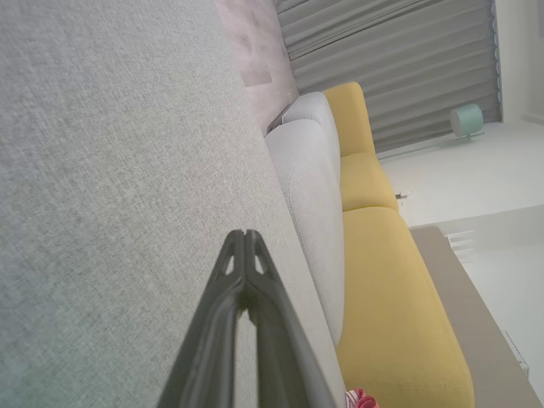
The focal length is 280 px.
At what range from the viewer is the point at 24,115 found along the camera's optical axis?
10.0cm

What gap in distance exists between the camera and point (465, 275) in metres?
1.45

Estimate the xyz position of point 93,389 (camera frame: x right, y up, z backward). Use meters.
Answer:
(-0.075, -0.078, -0.103)

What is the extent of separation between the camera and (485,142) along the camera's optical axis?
9.605 ft

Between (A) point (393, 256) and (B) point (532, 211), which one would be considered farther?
(B) point (532, 211)

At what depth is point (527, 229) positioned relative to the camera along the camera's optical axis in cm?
183.4

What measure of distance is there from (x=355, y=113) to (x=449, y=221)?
1.34 metres

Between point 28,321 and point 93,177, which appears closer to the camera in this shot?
point 28,321

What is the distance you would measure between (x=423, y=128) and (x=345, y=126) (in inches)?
51.76

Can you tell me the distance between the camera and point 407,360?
2.596ft

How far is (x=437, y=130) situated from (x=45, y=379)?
4069 mm

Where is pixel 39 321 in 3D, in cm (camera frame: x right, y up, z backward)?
(-8.7, -4.4, -9.1)

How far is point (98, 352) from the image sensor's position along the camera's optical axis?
0.354 feet

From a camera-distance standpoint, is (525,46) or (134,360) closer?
(134,360)

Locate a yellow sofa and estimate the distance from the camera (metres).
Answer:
(389, 294), 1.036 metres

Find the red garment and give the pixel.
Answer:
(361, 399)

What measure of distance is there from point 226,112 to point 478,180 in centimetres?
258.6

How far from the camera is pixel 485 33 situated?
302.8cm

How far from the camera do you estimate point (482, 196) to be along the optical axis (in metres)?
2.05
